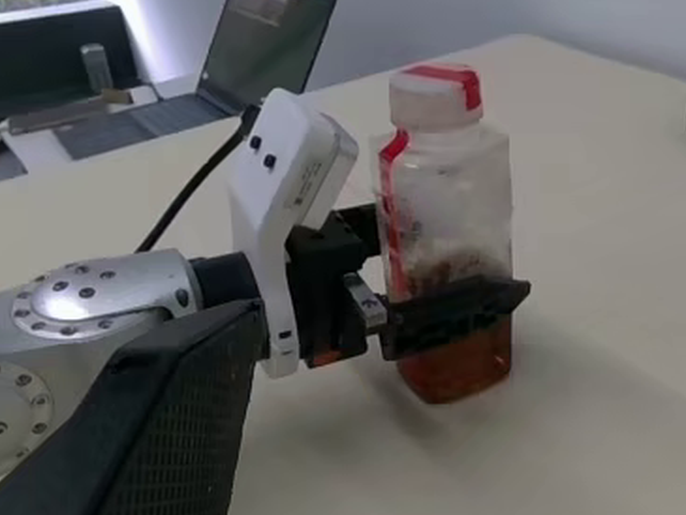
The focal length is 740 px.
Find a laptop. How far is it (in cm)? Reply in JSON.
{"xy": [271, 27], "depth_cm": 92.1}
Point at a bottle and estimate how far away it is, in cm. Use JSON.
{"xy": [442, 173], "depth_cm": 30.7}
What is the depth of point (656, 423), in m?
0.341
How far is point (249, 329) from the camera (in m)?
0.097
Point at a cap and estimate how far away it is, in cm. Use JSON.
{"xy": [435, 94], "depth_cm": 29.5}
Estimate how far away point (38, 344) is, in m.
0.253
